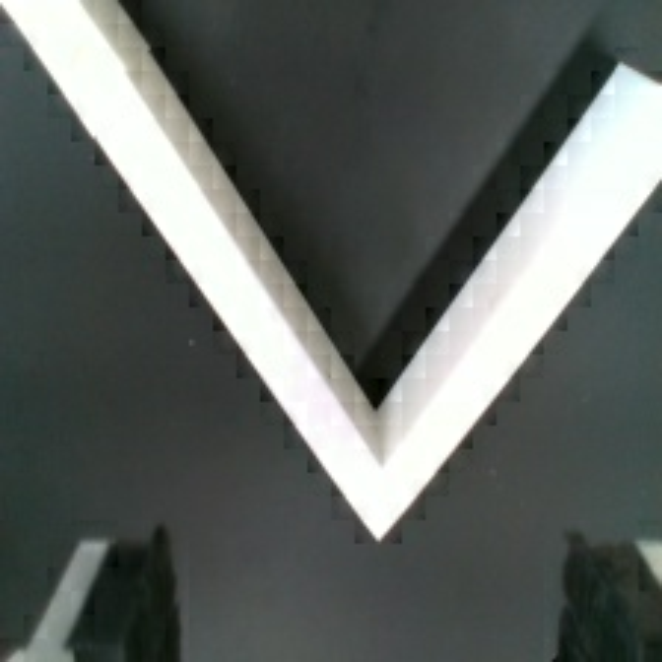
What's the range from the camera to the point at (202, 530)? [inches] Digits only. 10.9
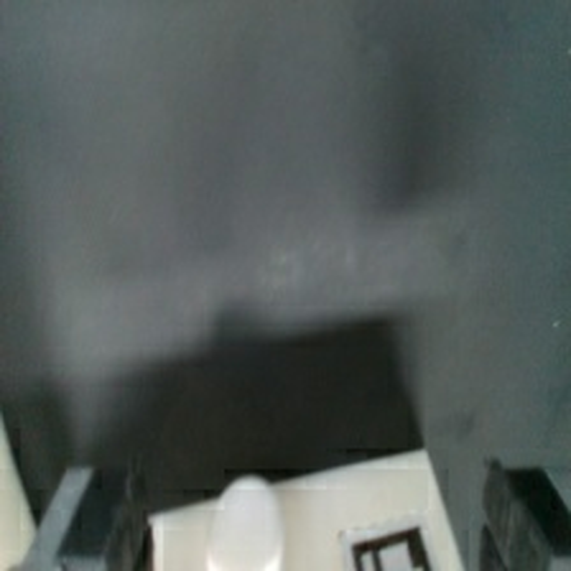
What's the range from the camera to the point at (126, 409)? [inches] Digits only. 4.3
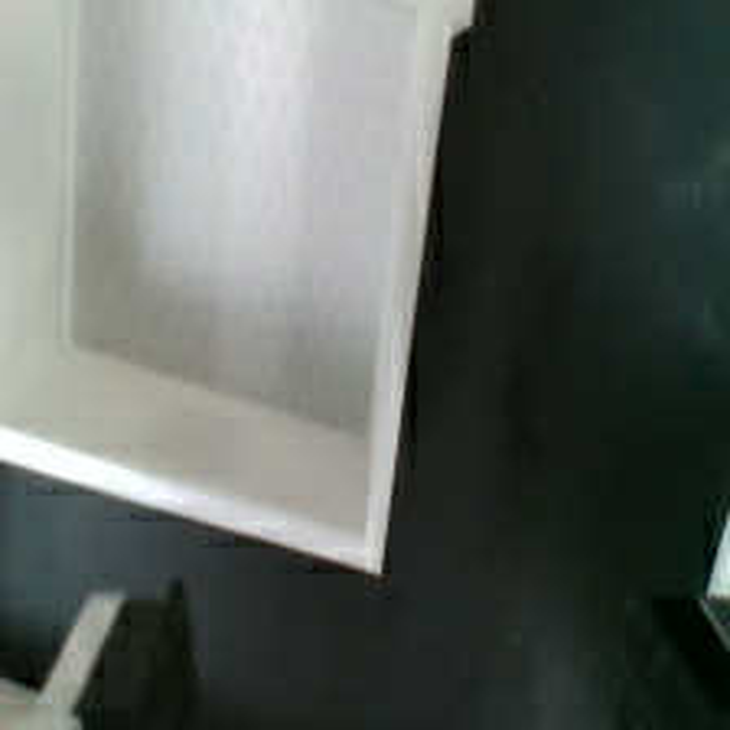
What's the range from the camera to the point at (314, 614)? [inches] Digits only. 7.1
